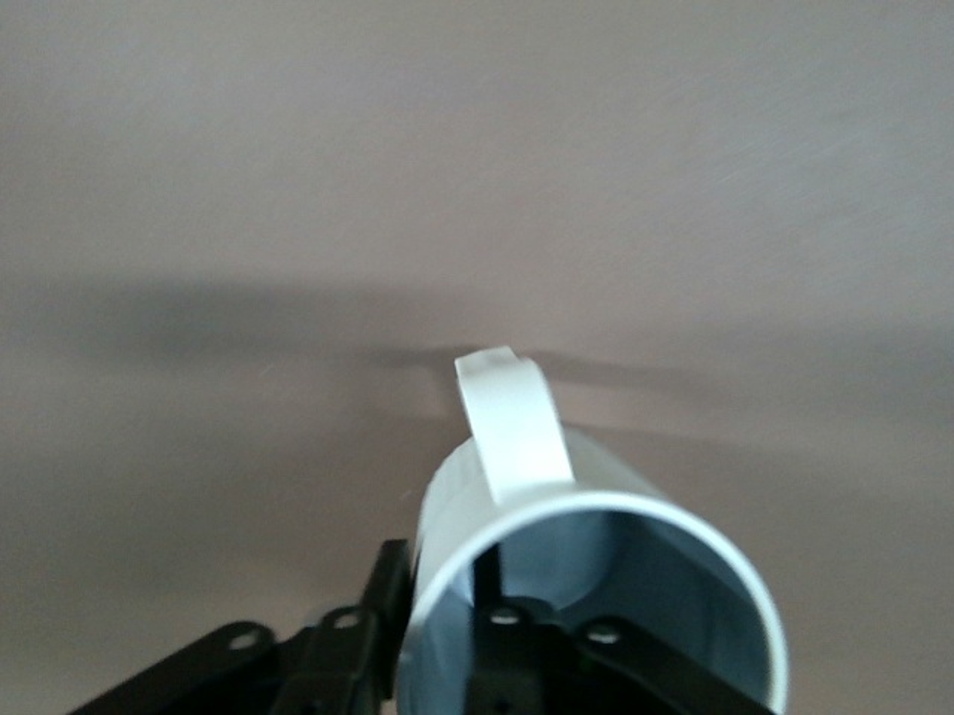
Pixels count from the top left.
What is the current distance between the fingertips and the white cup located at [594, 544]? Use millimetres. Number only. 63
